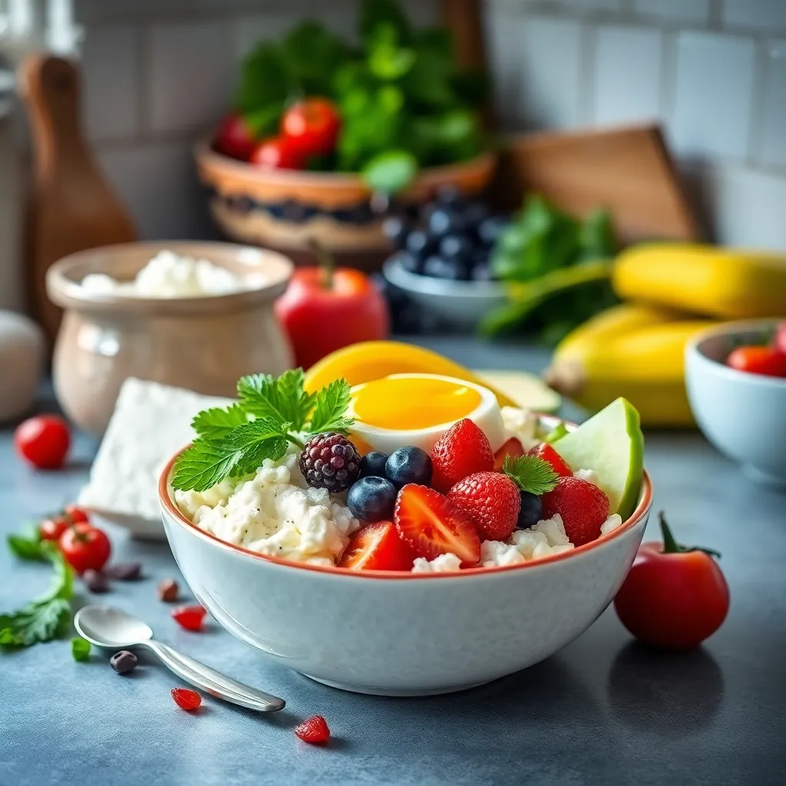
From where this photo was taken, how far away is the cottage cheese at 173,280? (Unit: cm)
It's roughly 89.0 centimeters from the lens.

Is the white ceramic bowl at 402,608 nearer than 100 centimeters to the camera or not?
yes

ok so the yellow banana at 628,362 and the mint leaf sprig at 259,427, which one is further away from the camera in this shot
The more distant is the yellow banana.

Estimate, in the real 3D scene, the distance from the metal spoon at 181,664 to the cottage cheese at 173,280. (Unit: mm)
The distance is about 247 millimeters.

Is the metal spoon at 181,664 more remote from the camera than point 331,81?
no

